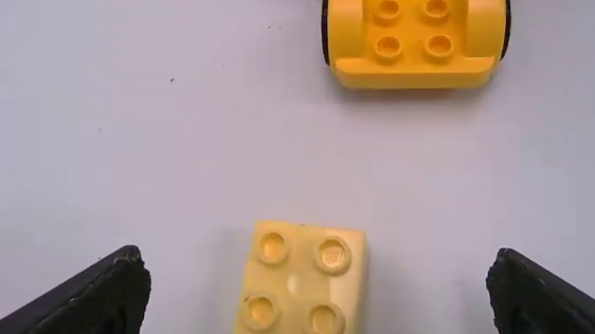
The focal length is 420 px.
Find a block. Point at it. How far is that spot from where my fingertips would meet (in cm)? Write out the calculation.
Where the fingertips would meet: at (316, 271), depth ≈ 9.5 cm
Block: at (299, 313), depth ≈ 10.5 cm
Forward = object depth - fingertip depth = 10.5 - 9.5 = 1.0 cm
Right of the fingertips ≈ -0.4 cm
Down from the fingertips ≈ 1.5 cm
Distance = sqrt(forward^2 + right^2 + down^2) = sqrt(1.0^2 + (-0.4)^2 + 1.5^2) = 1.8 cm
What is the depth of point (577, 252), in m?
0.121
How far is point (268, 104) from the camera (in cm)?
16.3
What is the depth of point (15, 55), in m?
0.202
